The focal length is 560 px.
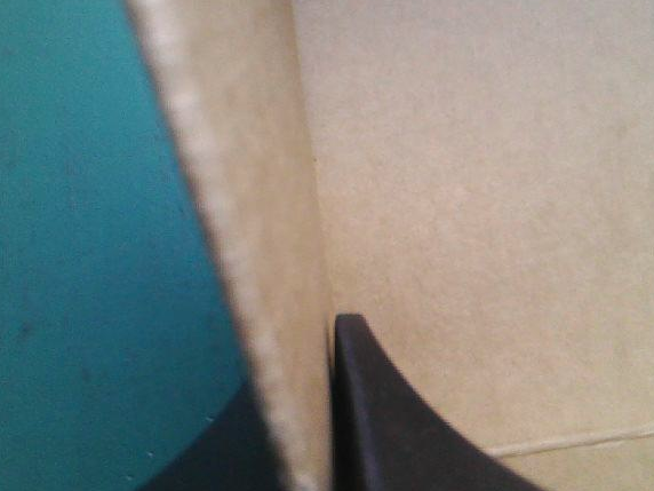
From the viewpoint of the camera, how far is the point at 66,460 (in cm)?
25.0

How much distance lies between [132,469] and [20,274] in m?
0.098

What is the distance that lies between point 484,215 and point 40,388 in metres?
0.208

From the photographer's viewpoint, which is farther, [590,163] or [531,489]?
[590,163]

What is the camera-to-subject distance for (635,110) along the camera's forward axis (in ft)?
0.812

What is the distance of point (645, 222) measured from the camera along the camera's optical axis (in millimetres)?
247

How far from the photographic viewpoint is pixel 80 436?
250 millimetres

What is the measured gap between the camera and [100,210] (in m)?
0.251

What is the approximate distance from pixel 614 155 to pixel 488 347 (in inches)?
3.92

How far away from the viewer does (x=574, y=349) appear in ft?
0.815

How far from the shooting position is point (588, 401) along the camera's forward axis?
248mm

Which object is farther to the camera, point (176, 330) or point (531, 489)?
point (176, 330)

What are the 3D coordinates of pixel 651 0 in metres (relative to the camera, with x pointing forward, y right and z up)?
(0.245, 0.141, 0.107)

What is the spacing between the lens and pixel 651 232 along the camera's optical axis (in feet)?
0.808

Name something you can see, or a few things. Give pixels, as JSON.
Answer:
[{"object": "wall", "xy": [264, 251]}]

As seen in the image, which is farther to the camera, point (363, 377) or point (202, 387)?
point (202, 387)

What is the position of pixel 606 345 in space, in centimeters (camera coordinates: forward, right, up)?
(24.8, 11.8, -4.2)

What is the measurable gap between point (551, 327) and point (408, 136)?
103 mm
